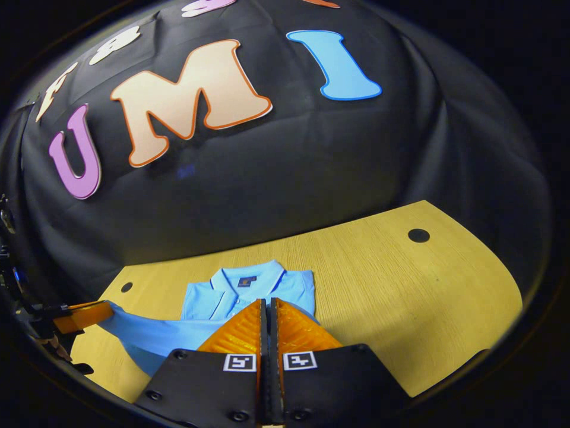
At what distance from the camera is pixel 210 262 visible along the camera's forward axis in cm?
45.1

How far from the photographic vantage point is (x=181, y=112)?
29.5 centimetres

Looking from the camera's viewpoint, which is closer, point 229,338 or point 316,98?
point 229,338

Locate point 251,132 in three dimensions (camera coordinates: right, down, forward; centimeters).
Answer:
(-6.4, -18.6, 34.7)

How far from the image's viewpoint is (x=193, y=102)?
293 millimetres

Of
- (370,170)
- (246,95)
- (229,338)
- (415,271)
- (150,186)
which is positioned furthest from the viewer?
(370,170)

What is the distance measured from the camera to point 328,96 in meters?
0.33

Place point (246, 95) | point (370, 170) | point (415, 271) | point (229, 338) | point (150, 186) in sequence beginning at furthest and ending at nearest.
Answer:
point (370, 170), point (150, 186), point (246, 95), point (415, 271), point (229, 338)

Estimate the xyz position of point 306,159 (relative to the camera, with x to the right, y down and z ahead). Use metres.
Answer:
(0.047, -0.133, 0.391)

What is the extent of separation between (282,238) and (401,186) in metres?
0.39

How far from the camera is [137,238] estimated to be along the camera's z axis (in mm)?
428

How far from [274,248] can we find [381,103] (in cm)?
49.6

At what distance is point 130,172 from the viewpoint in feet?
1.07

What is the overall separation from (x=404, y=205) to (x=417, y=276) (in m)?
0.32

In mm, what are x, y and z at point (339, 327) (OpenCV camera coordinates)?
(85, 188, 225)

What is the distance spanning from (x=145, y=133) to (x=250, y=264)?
41.8 cm

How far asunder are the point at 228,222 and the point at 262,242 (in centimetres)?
10.8

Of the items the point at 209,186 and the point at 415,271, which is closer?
the point at 415,271

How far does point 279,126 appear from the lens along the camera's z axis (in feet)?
1.15

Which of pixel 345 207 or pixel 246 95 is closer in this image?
pixel 246 95

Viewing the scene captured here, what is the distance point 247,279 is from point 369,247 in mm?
270

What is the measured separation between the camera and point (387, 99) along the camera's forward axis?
0.35 meters

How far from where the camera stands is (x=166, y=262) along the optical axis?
1.578 ft
